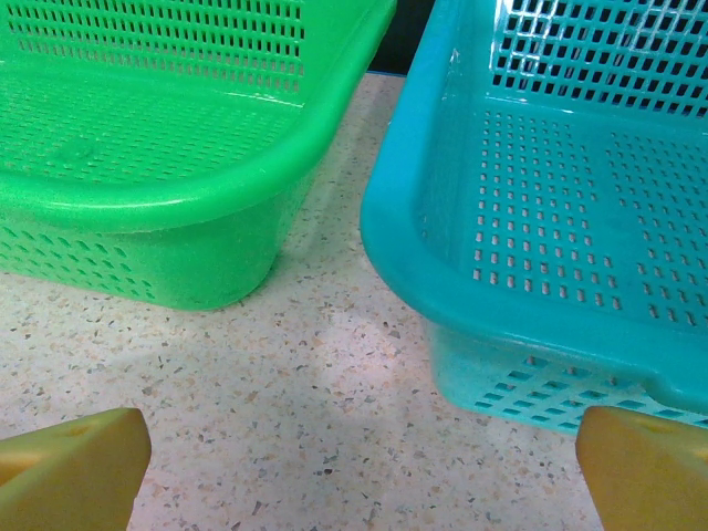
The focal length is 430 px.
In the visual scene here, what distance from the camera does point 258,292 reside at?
21.7cm

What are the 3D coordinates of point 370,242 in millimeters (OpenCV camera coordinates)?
(3, -6, 98)

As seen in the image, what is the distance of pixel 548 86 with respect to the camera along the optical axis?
1.147ft

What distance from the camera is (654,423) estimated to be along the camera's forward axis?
0.081 meters

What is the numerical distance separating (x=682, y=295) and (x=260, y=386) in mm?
219

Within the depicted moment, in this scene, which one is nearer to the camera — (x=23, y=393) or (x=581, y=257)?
(x=23, y=393)

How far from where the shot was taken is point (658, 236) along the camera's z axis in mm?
256

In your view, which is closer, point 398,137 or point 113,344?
point 398,137

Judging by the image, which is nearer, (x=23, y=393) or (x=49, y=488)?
(x=49, y=488)

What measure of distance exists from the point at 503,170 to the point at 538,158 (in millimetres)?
33

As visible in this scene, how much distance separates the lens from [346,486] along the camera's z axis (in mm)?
159

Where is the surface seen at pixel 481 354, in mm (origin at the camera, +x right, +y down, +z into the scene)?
(35, 24, 120)

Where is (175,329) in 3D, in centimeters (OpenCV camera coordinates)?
(-8.3, 2.7, 20.0)

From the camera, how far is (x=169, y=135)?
0.979 ft

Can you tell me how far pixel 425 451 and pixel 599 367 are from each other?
10.2 centimetres

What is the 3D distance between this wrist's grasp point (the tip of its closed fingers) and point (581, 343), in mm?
48

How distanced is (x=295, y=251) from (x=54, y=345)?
0.120 m

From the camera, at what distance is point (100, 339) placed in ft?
0.637

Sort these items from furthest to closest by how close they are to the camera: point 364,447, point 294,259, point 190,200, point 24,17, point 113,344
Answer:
1. point 24,17
2. point 294,259
3. point 113,344
4. point 364,447
5. point 190,200

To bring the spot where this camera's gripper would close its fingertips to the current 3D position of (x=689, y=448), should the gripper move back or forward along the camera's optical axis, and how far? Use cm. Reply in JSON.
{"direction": "back", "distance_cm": 2.2}

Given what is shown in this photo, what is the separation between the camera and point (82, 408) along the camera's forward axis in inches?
6.79

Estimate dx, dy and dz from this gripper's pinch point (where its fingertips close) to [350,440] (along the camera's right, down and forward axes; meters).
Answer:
(-0.004, 0.033, 0.077)

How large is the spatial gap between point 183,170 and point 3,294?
0.383 ft

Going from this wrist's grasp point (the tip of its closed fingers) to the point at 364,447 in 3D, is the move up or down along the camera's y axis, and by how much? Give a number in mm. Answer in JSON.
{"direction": "down", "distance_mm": 35}

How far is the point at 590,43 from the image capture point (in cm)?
32.0

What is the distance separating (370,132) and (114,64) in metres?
0.208

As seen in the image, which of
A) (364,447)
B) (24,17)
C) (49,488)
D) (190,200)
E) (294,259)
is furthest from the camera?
(24,17)
